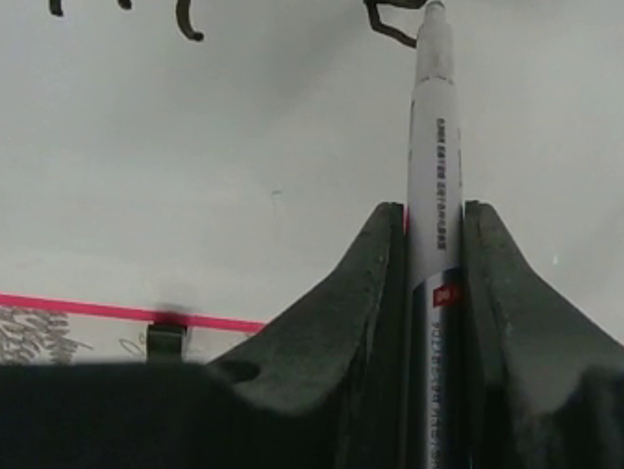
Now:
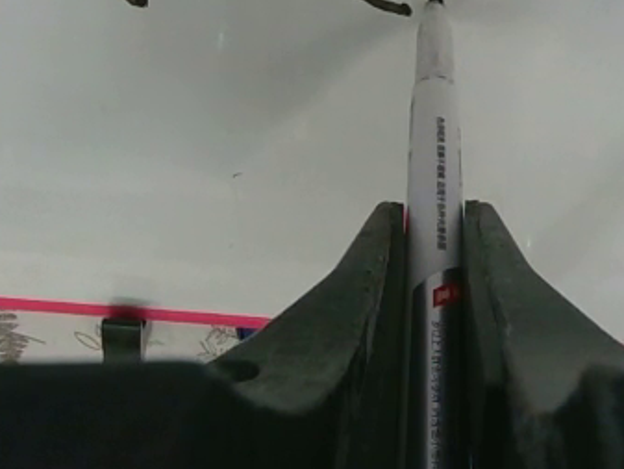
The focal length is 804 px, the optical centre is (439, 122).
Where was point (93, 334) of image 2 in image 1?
[137, 341]
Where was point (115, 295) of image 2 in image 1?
[160, 301]
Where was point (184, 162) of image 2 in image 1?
[229, 181]
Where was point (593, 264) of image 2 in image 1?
[605, 284]
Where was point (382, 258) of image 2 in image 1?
on the gripper
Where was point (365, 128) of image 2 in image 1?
[395, 153]
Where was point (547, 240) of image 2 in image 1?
[561, 260]
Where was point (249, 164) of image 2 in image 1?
[288, 184]
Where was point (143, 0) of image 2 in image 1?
[199, 35]
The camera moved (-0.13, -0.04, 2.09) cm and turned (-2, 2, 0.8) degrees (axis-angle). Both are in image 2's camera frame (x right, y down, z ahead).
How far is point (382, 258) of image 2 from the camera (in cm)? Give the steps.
Same point in image 1: it moves with the camera, so can't triangulate
Estimated depth ≈ 11.1 cm
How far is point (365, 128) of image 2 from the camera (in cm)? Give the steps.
Same point in image 1: (395, 153)
Lens distortion: small
Without the rotation = (395, 153) rotated by (2, -2, -0.8) degrees = (367, 126)
Parallax in x = 367 - 365 = 2 px, too small to triangulate
Estimated depth ≈ 21.6 cm
